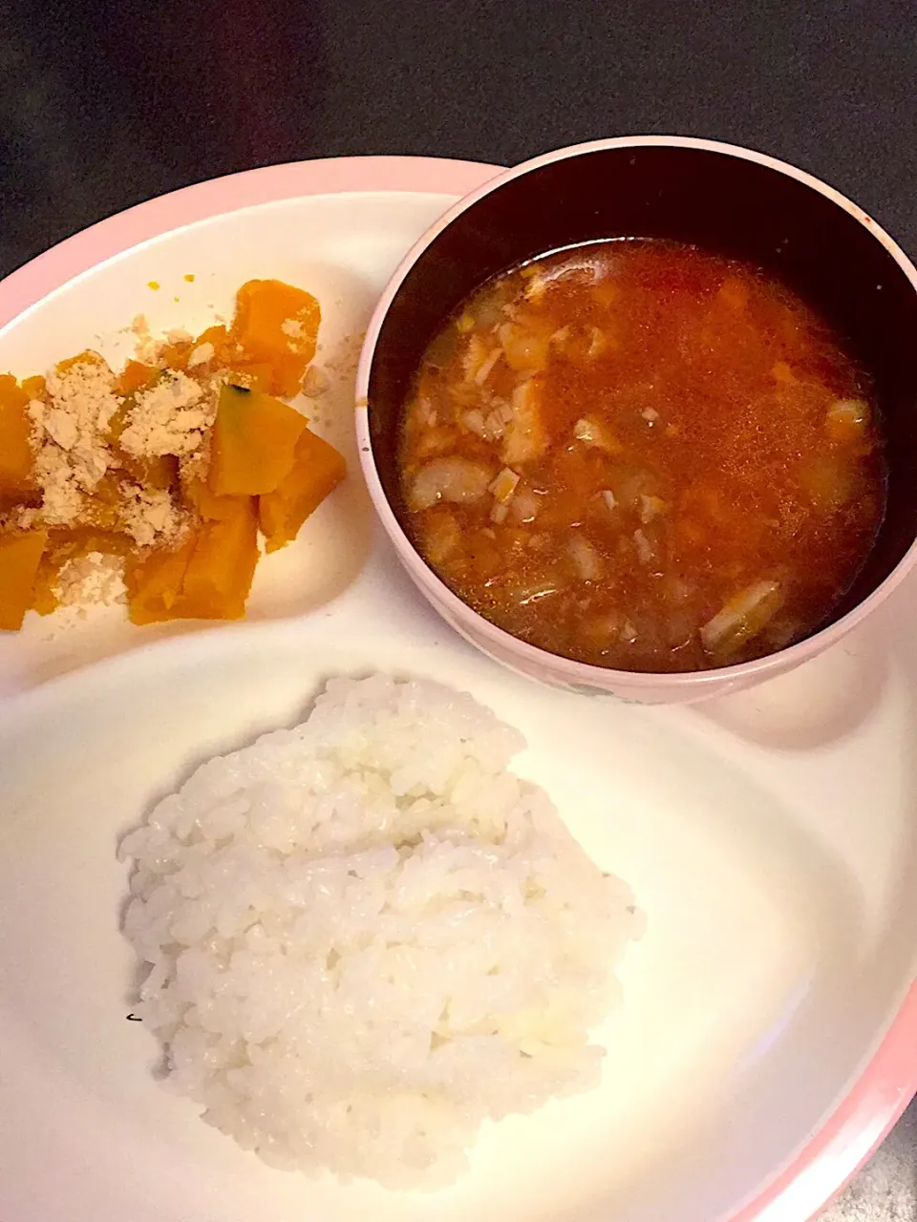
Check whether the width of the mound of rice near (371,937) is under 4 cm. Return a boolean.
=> False
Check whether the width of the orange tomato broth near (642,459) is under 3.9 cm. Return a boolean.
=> False
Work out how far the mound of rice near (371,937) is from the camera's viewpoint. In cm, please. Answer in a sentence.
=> The mound of rice near (371,937) lies at roughly 31 cm from the camera.
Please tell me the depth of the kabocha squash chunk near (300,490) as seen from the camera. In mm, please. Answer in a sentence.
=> Relative to the camera, the kabocha squash chunk near (300,490) sits at a depth of 309 mm.
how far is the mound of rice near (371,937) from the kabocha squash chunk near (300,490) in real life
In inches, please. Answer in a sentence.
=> Measured in 3D, the distance from the kabocha squash chunk near (300,490) to the mound of rice near (371,937) is 3 in.
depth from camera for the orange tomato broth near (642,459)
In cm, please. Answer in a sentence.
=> Measured from the camera, the orange tomato broth near (642,459) is 28 cm away.
